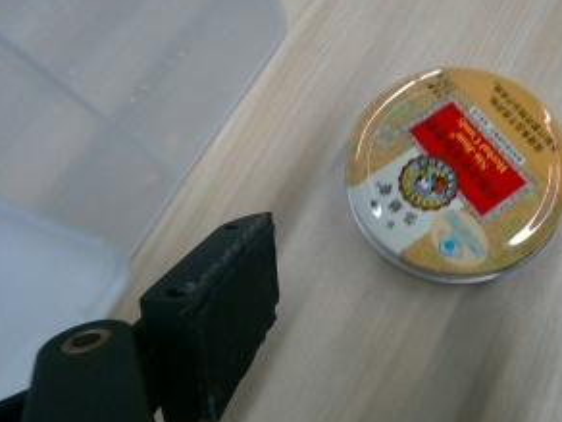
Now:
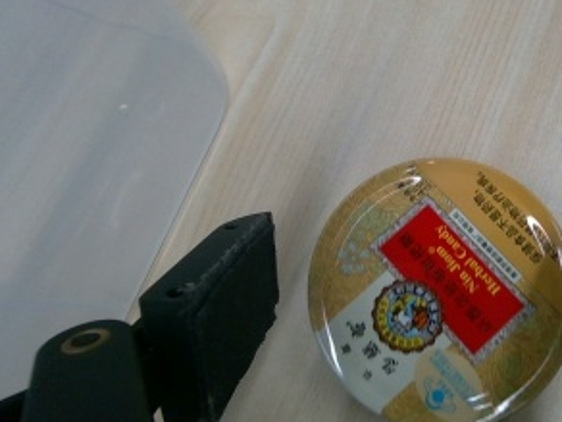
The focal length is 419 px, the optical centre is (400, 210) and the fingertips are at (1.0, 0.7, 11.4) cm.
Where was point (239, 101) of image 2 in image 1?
[295, 31]
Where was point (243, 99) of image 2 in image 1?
[298, 30]
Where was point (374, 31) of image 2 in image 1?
out of view
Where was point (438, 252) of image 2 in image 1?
[457, 137]
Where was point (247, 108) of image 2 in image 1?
[300, 38]
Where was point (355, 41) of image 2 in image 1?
out of view
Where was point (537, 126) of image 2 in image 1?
[545, 71]
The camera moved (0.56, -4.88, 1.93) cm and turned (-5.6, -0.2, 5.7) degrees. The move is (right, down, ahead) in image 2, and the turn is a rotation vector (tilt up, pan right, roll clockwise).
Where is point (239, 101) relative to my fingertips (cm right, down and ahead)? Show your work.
Match in image 1: (295, 31)
Lens distortion: small
With the camera's turn undone = (295, 31) rotated by (5.6, 0.2, -5.7) degrees = (271, -7)
Disparity in y = -7 - 101 = -108 px
Pixels from centre = -7 - 210 = -217 px
Depth = (focal length * move down - pixels from centre * move ahead) / disparity = (419 * (-4.88) - (-217) * 1.93) / (-108) = (-2044.72 - (-418.81)) / (-108) = -1625.91 / (-108) = 15.1 cm
Right of the camera = (x - centre x) * depth / focal length = (239 - 400) * 15.1 / 419 = -5.8 cm
Down from the camera = (y - centre y) * depth / focal length = (101 - 210) * 15.1 / 419 = -3.9 cm
From the fingertips = (right, down, depth) - fingertips = (-5.8, -3.9, 15.1) - (1.0, 0.7, 11.4) = (-6.8, -4.6, 3.7) cm
Would the fingertips close on that exact spot? no
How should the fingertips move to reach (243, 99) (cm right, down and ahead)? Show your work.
Match in image 1: (298, 30)
Lens distortion: small
With the camera's turn undone = (298, 30) rotated by (5.6, 0.2, -5.7) degrees = (274, -9)
Disparity in y = -9 - 99 = -108 px
Pixels from centre = -9 - 210 = -219 px
Depth = (focal length * move down - pixels from centre * move ahead) / disparity = (419 * (-4.88) - (-219) * 1.93) / (-108) = (-2044.72 - (-422.67)) / (-108) = -1622.05 / (-108) = 15.0 cm
Right of the camera = (x - centre x) * depth / focal length = (243 - 400) * 15.0 / 419 = -5.6 cm
Down from the camera = (y - centre y) * depth / focal length = (99 - 210) * 15.0 / 419 = -4.0 cm
From the fingertips = (right, down, depth) - fingertips = (-5.6, -4.0, 15.0) - (1.0, 0.7, 11.4) = (-6.6, -4.7, 3.6) cm
Would the fingertips close on that exact spot? no
